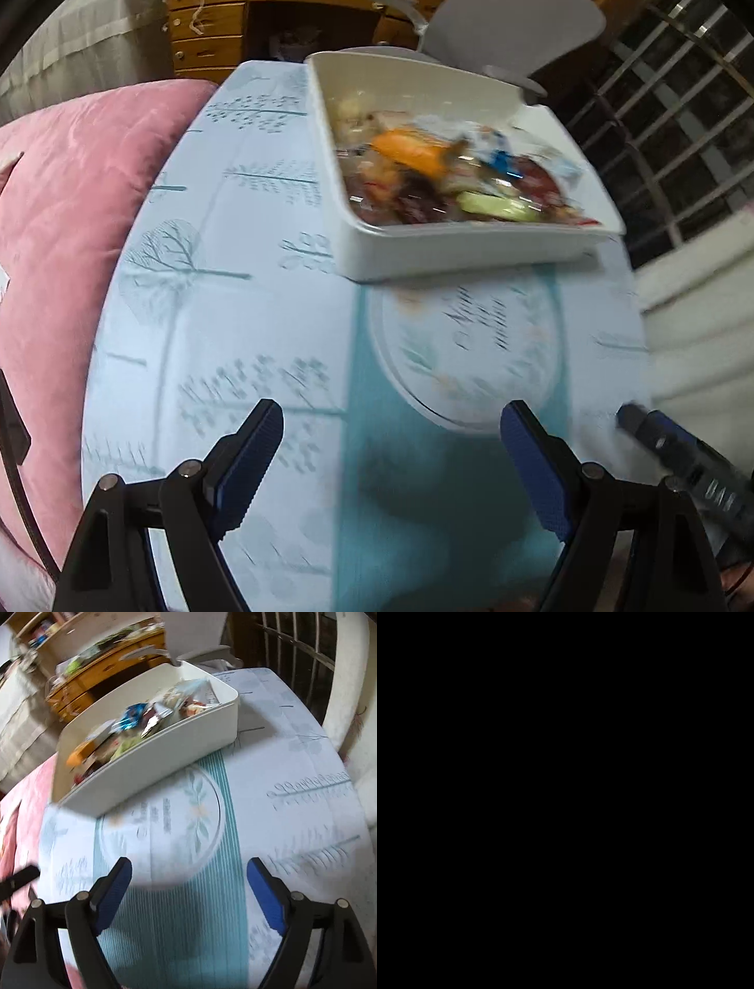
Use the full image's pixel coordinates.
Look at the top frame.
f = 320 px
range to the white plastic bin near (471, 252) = 23 centimetres
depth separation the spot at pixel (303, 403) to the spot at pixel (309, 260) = 4 centimetres
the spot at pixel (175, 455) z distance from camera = 17 centimetres
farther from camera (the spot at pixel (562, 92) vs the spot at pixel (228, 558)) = the spot at pixel (562, 92)
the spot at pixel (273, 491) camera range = 18 centimetres
